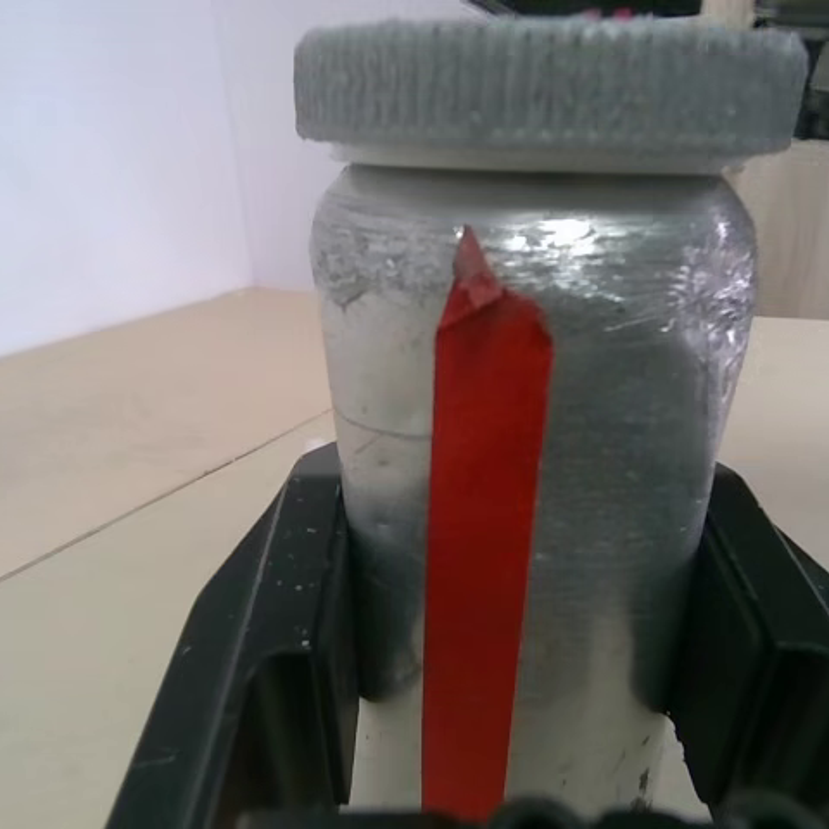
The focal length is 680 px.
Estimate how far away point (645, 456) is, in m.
0.060
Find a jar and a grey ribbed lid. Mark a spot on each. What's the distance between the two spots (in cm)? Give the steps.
Jar: pixel (494, 128), depth: about 5.5 cm
Grey ribbed lid: pixel (636, 87), depth: about 5.4 cm
Gap in the image plane: about 1.2 cm
Depth gap = 5.5 - 5.4 = 0.1 cm
Total distance = sqrt(gap in the image plane^2 + depth gap^2) = sqrt(1.2^2 + 0.1^2) = 1.2 cm
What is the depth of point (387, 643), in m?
0.073
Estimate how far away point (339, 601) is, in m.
0.065
